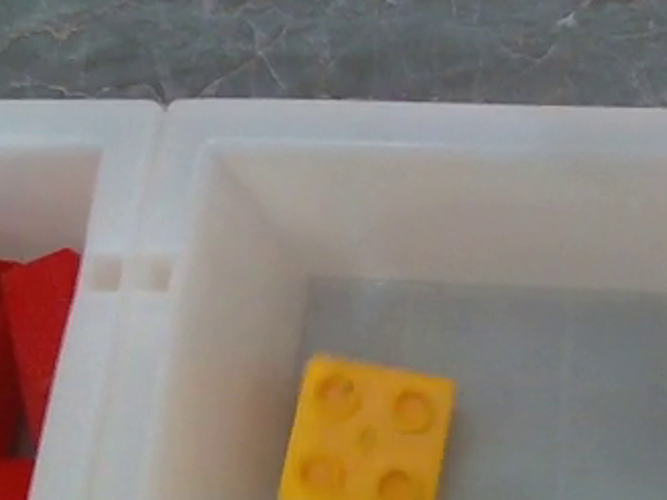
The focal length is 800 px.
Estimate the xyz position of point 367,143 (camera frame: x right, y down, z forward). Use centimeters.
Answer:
(0.6, -1.9, 14.4)

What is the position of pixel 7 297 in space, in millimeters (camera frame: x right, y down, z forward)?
(-79, 12, 202)

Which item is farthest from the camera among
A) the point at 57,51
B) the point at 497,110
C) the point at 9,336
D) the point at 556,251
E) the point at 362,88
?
the point at 57,51

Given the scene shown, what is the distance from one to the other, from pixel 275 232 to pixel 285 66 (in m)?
0.086

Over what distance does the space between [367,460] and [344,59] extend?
0.438ft

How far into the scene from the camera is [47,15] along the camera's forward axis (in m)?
0.278

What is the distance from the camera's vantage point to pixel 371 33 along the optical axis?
248mm

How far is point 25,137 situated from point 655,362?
0.151 meters

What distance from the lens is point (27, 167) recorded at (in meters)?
0.168

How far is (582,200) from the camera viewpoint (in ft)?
0.492

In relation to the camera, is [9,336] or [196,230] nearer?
[196,230]

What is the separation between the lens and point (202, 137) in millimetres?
152

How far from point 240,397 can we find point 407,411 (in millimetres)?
36

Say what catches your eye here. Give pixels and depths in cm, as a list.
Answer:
- end bin (513,151): 13.9 cm
- yellow lego (365,442): 15.9 cm

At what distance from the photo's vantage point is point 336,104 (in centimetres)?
14.8

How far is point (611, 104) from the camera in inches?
8.75

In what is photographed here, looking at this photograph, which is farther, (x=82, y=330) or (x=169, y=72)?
(x=169, y=72)

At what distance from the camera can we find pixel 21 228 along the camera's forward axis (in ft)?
0.649
